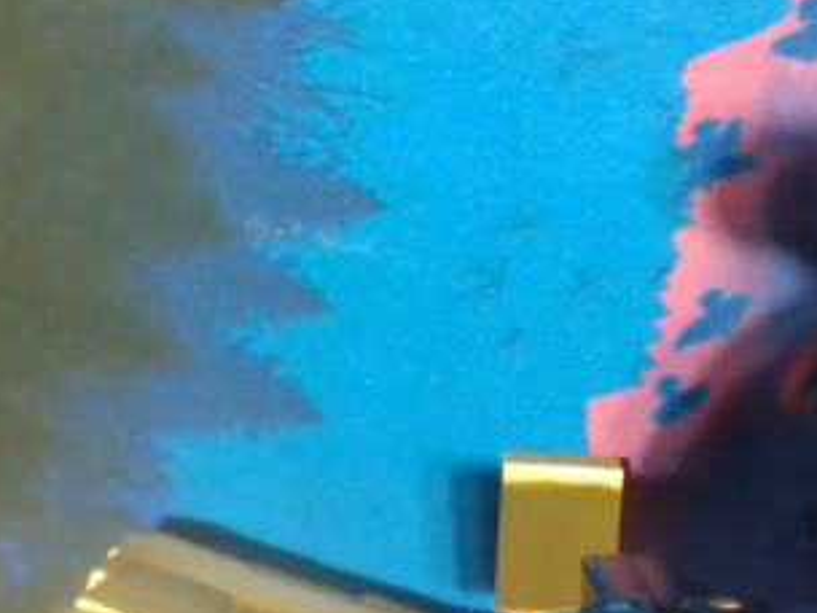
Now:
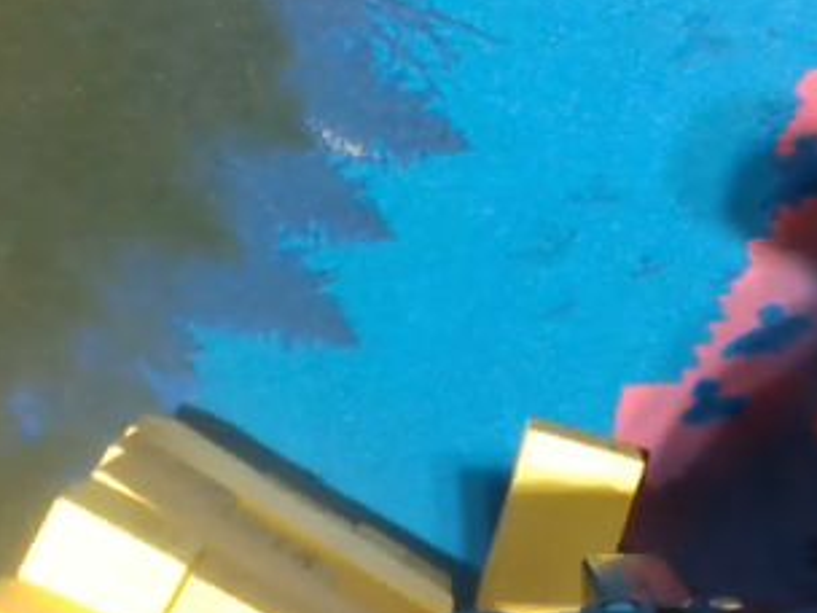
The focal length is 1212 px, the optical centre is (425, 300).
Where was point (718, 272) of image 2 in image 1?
[651, 271]
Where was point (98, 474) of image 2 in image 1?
[81, 602]
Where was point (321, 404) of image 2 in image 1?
[297, 486]
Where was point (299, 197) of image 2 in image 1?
[231, 290]
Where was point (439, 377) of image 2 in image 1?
[406, 434]
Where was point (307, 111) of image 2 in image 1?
[221, 207]
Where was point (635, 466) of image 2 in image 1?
[616, 475]
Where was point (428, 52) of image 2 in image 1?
[324, 124]
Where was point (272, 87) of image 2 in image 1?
[182, 191]
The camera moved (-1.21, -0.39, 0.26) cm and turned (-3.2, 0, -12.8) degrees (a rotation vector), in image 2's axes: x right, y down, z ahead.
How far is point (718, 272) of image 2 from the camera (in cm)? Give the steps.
Same point in image 1: (651, 271)
Lens distortion: small
With the camera's turn undone = (651, 271) rotated by (3.2, 0, 12.8) degrees = (660, 255)
Disparity in x = 660 - 718 = -58 px
Pixels from centre = 660 - 425 = 235 px
Depth = (focal length * move right - pixels from centre * move ahead) / disparity = (1212 * (-1.21) - 235 * 0.26) / (-58) = (-1466.52 - 61.1) / (-58) = -1527.62 / (-58) = 26.3 cm
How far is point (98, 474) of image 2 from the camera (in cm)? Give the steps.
Same point in image 1: (81, 602)
Lens distortion: small
With the camera's turn undone = (81, 602) rotated by (3.2, 0, 12.8) degrees = (34, 449)
Disparity in x = 34 - 98 = -64 px
Pixels from centre = 34 - 425 = -391 px
Depth = (focal length * move right - pixels from centre * move ahead) / disparity = (1212 * (-1.21) - (-391) * 0.26) / (-64) = (-1466.52 - (-101.66)) / (-64) = -1364.86 / (-64) = 21.3 cm
